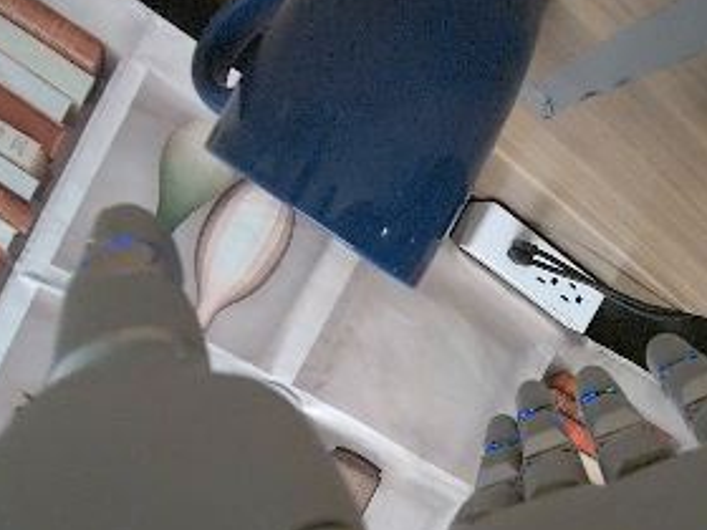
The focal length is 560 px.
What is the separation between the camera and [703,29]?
0.16m

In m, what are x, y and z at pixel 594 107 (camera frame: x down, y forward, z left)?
(-0.061, 0.235, -0.103)

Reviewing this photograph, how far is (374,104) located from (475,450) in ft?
1.29

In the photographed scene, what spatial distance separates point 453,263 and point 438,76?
12.72 inches

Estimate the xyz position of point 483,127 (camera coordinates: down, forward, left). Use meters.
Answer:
(-0.042, 0.191, -0.045)

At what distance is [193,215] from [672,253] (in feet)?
1.12

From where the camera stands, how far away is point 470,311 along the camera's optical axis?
0.49m

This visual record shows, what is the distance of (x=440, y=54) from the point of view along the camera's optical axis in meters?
0.18

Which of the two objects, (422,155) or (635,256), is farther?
(635,256)

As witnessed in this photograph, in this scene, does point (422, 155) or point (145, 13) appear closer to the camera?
point (422, 155)

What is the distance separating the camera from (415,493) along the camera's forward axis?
0.49 m

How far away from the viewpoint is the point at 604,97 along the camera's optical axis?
22.3 centimetres

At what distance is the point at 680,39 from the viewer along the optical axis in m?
0.17

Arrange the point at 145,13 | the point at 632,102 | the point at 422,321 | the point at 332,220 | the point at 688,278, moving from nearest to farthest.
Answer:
the point at 332,220 → the point at 632,102 → the point at 688,278 → the point at 145,13 → the point at 422,321

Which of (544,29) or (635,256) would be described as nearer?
(544,29)

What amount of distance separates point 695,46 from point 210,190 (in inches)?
14.12

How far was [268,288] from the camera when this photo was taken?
472mm

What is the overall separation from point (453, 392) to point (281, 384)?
0.15 meters

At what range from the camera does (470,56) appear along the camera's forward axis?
0.18 meters

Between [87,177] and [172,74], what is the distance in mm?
91

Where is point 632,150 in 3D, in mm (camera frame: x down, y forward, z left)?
(-47, 243, -125)

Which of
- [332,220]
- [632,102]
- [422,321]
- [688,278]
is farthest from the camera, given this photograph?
[422,321]

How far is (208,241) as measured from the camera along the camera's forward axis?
1.516 feet
